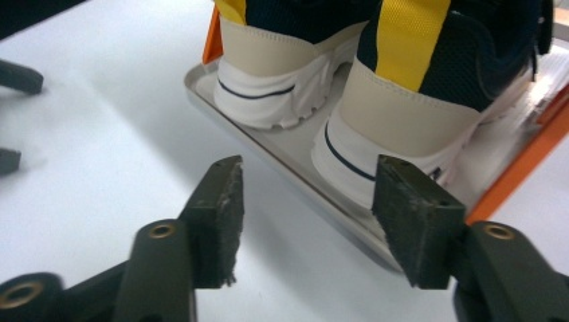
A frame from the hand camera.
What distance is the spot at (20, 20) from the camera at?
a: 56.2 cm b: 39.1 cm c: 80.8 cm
b
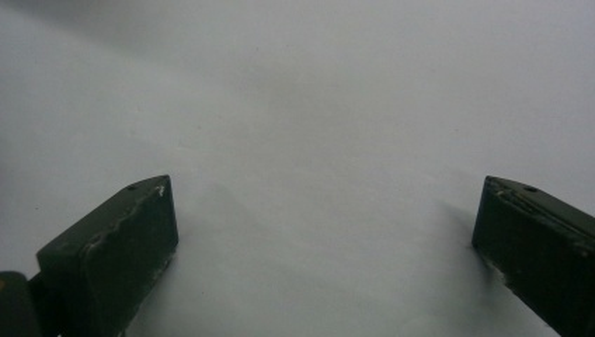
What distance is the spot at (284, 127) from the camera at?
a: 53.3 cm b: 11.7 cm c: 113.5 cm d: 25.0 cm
b
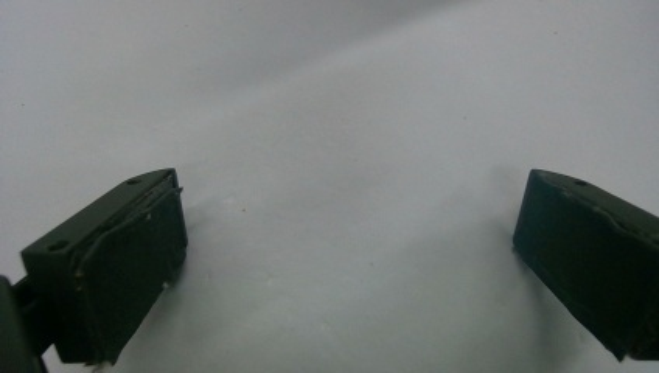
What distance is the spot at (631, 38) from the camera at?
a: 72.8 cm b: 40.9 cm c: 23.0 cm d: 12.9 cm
d
